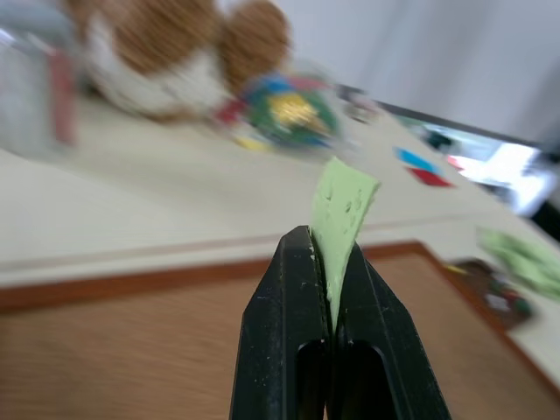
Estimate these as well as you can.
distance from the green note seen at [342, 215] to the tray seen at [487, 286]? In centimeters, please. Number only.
39.7
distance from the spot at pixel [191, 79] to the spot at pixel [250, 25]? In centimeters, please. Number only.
8.9
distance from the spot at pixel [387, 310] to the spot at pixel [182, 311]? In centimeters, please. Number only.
17.9
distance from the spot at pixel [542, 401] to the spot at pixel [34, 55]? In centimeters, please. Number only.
46.7
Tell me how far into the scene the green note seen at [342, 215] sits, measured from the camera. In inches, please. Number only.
2.9
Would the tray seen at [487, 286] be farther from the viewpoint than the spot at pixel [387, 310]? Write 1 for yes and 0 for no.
1
